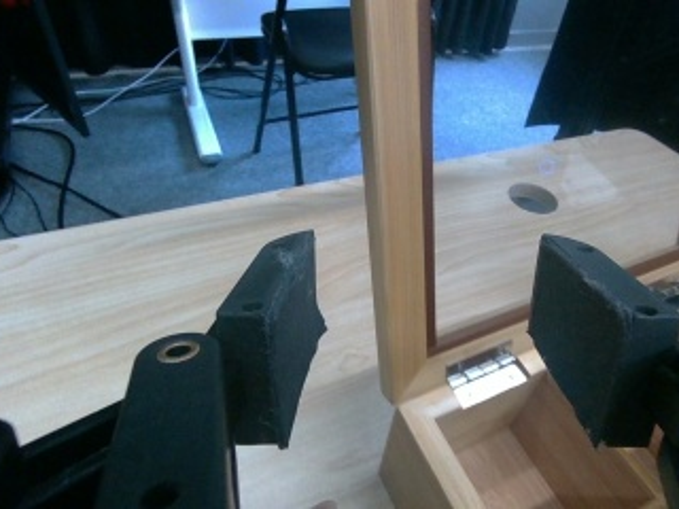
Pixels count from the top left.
the metal hinge at <480, 372> vs point <119, 160> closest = metal hinge at <480, 372>
farther from lens, point <643, 227> or point <467, 153> = point <643, 227>
point <223, 147> z distance from camera (cm) = 155
point <321, 378> compared to point <338, 469>, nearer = point <338, 469>
est. distance point <223, 147> to the metal hinge at <480, 372> (cm) = 147
